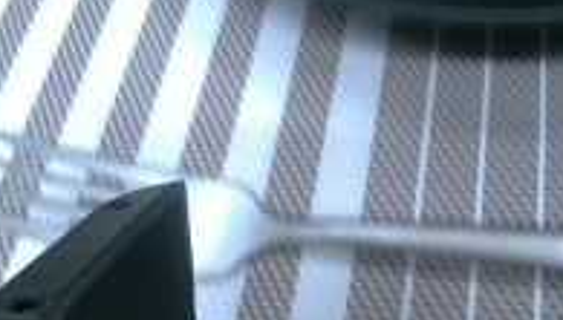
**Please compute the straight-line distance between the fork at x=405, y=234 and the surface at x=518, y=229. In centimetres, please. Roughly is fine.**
2

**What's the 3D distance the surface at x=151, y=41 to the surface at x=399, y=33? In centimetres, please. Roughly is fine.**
7

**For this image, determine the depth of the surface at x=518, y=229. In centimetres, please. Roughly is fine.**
12

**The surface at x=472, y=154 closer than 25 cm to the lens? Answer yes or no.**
yes

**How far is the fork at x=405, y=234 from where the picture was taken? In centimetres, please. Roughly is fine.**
13

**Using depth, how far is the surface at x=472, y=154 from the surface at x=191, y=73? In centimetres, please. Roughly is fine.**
8

